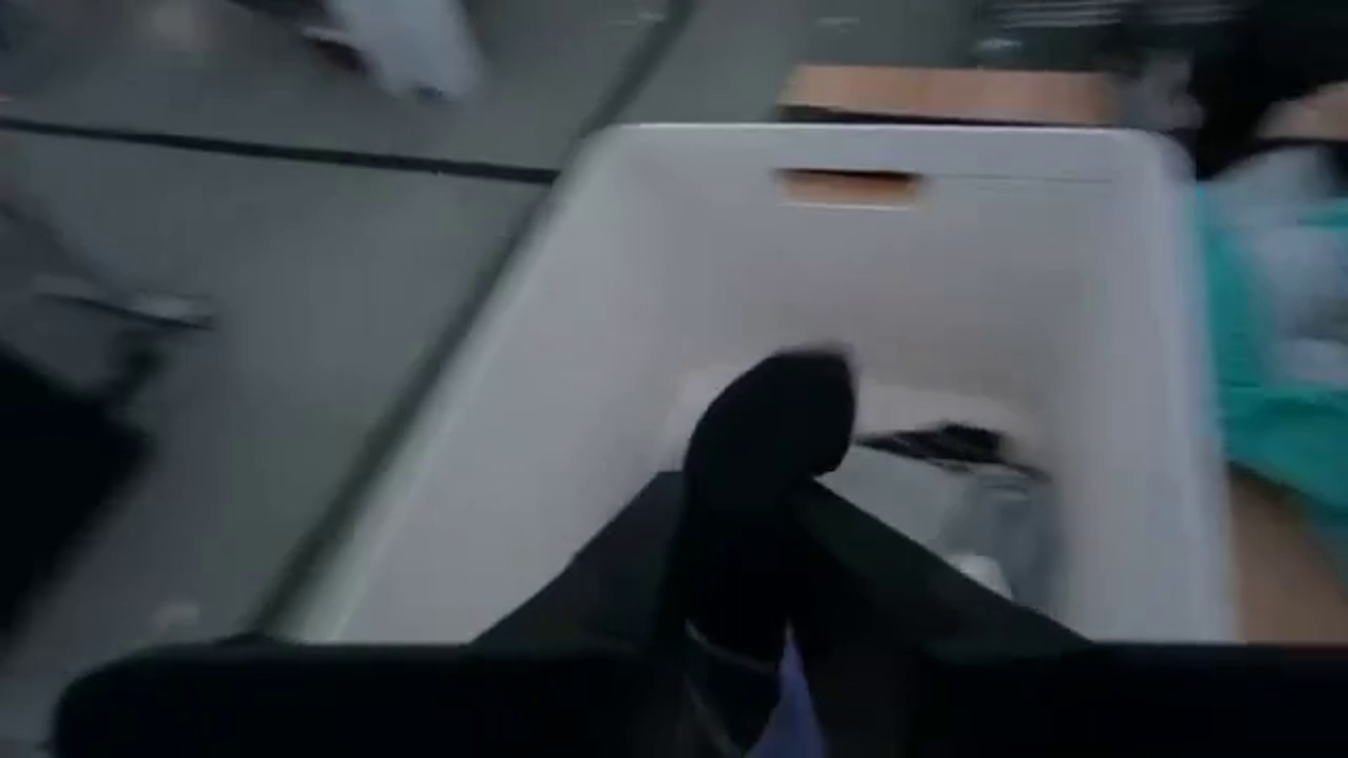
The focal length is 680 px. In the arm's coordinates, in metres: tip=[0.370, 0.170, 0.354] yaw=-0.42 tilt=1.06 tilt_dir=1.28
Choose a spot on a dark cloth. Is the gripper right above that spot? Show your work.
Dark cloth: pixel (761, 495)
Where the gripper would land: (742, 504)
Offset right in the picture ≈ 0.005 m
Offset up in the picture ≈ -0.006 m
Picture right, in the arm's axes = (cos(yaw), sin(yaw)) = (cos(-0.42), sin(-0.42)) = (0.913, -0.408)
Picture up, in the arm's axes = (-sin(yaw), cos(yaw)) = (0.408, 0.913)
Move = offset right × picture right + offset up × picture up = 0.005 × (0.913, -0.408) + (-0.006) × (0.408, 0.913) = (0.002, -0.008) m
New position = tip + move = (0.370, 0.170) + (0.002, -0.008) = (0.372, 0.162) m
Distance to move = √(0.002² + (-0.008)²) = 0.008 m
Lined up (within 0.02 m)? 0.008 < 0.02, so yes
